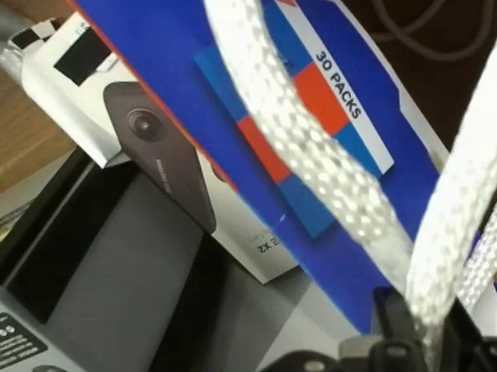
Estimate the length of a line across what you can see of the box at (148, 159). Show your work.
Physical size: about 21.9 cm
Edges: (43, 42), (254, 276)
Size in the image = sqrt((254 - 43)^2 + (276 - 42)^2) = 315 px
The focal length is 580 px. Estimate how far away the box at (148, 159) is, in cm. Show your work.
Distance = focal length * physical size / size in the image = 580 * 21.9 / 315 = 40.3 cm
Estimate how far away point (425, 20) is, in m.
0.380
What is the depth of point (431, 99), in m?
0.412
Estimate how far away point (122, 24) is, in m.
0.184
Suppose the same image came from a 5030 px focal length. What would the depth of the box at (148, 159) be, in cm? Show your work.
Distance = focal length * physical size / size in the image = 5030 * 21.9 / 315 = 349.7 cm
